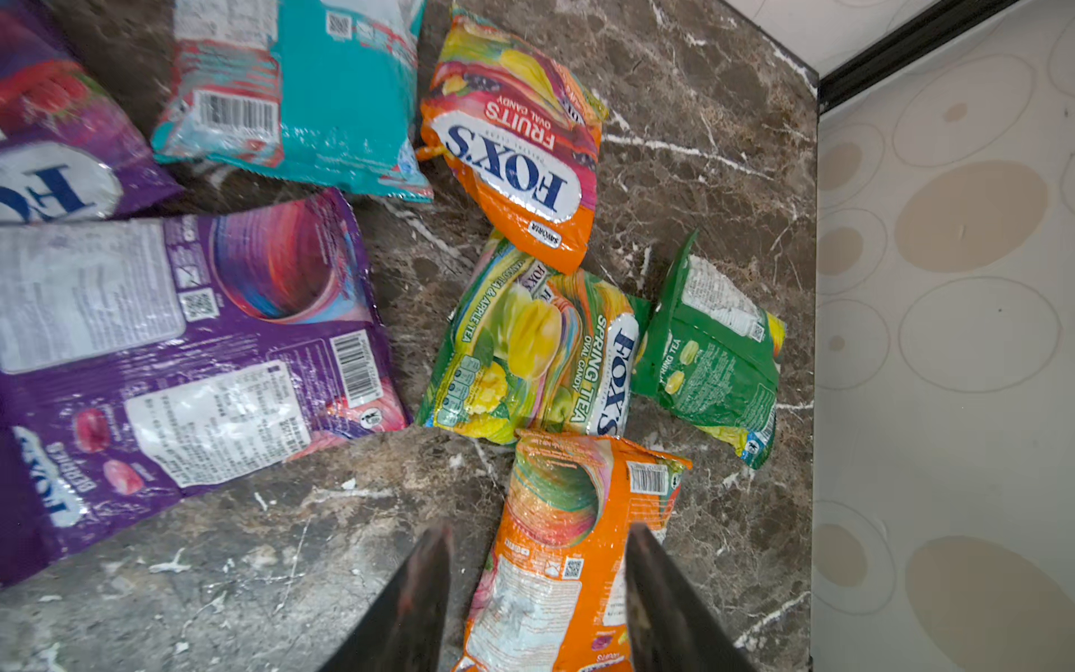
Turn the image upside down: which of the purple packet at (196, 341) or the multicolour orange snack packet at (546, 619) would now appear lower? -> the purple packet
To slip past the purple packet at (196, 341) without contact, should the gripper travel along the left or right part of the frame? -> right
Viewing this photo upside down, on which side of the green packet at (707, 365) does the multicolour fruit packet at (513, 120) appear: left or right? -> right
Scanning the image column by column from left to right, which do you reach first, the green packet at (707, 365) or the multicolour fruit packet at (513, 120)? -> the multicolour fruit packet
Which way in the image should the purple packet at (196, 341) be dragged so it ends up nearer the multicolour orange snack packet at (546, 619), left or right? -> right
